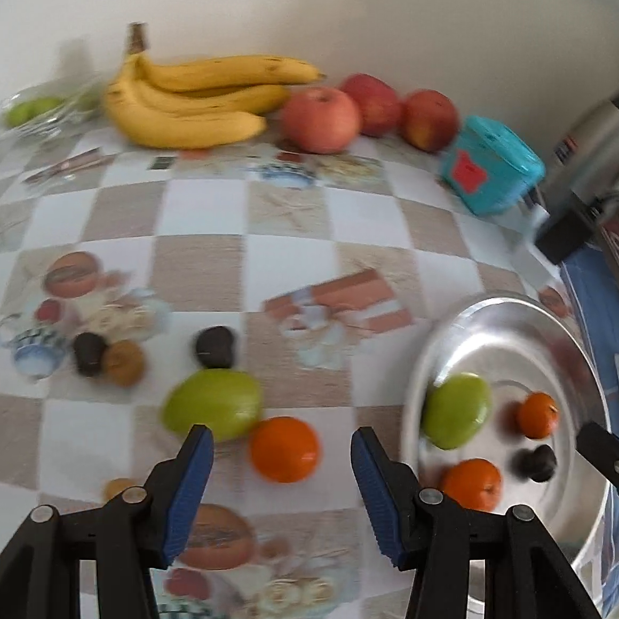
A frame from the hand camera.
The physical width of the orange @ (284,449) comes out to 36 millimetres.
The straight-line distance between the orange @ (284,449) and the green fruit @ (215,410) is 38 millimetres.
Comparing the teal box @ (490,164) and the green fruit @ (215,410), the smaller distance from the camera belongs to the green fruit.
From where the picture was taken, the bowl @ (513,317) is about 208 millimetres away.
The direct distance between the teal box @ (490,164) and the bowl @ (513,317) works out to 148 millimetres.
